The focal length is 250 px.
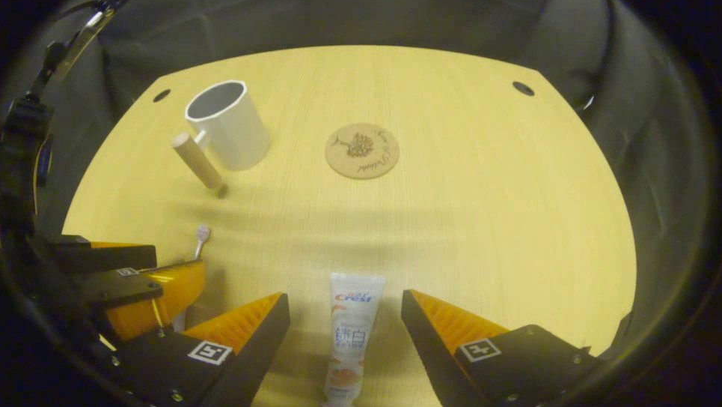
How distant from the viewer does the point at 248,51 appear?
0.54m

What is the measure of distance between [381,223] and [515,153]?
236 millimetres

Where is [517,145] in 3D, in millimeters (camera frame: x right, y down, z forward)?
(236, -99, 308)

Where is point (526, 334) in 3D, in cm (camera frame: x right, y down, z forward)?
(7.2, 6.2, 7.2)

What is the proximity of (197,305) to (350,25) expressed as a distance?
0.70 metres

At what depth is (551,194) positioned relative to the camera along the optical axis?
0.26 metres

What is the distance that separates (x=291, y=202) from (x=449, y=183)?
6.90 inches

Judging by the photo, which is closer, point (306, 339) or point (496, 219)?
point (306, 339)

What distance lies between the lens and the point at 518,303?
192mm

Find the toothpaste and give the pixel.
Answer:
[350,336]

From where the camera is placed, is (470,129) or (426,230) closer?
(426,230)

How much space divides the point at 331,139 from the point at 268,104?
15.2 centimetres

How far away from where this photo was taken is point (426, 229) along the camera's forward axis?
237mm

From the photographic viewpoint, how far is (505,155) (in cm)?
29.5

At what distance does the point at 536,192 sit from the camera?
0.27 metres

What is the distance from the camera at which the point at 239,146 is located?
237mm

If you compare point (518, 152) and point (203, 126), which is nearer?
point (203, 126)

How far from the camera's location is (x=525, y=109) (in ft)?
1.20
